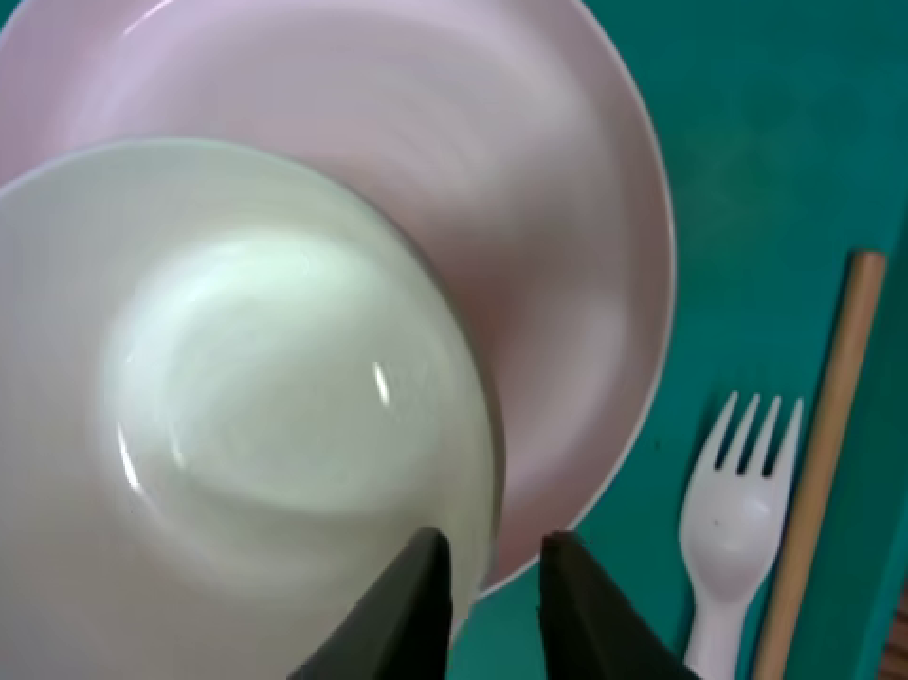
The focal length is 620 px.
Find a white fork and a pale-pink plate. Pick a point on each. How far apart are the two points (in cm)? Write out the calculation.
White fork: at (736, 501), depth ~ 15.5 cm
Pale-pink plate: at (454, 101), depth ~ 15.5 cm
Offset in the image plane ~ 12.4 cm
Depth offset = 15.5 - 15.5 = 0.0 cm
Total distance = sqrt(offset in the image plane**2 + depth offset**2) = sqrt(12.4**2 + 0.0**2) = 12.4 cm
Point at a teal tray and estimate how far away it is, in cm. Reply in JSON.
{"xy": [846, 108], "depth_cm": 14.8}
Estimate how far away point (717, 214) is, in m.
0.15
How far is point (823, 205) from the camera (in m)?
0.15
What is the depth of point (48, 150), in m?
0.17
